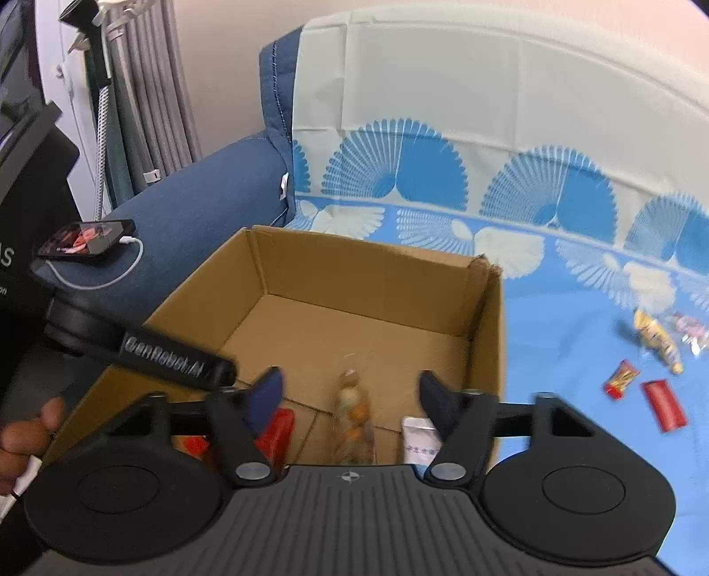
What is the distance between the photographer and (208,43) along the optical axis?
0.68m

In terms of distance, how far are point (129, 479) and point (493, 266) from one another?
30.3 centimetres

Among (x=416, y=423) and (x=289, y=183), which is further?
(x=289, y=183)

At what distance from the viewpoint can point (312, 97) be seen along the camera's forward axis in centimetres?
53.2

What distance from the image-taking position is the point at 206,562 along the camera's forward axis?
3.2 centimetres

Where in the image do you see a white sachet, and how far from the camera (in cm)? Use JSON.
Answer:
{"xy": [418, 438], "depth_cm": 25.9}

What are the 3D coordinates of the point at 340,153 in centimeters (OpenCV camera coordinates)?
(-2.0, -26.7, 57.4)

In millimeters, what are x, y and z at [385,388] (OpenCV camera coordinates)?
(34, 89, 314)

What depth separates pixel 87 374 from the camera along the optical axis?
0.26 m

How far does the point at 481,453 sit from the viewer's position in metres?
0.06

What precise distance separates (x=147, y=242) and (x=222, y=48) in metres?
0.72

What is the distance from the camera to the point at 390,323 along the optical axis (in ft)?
1.24

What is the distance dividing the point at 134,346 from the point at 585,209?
2.129 ft

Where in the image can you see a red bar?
(664, 402)

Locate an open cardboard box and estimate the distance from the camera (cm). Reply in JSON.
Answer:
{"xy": [363, 274], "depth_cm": 35.2}

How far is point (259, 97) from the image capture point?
761 millimetres

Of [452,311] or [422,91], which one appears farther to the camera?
[422,91]

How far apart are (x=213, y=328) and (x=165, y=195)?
0.24 meters

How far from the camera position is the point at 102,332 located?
0.11 meters

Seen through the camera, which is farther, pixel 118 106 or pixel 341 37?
pixel 118 106
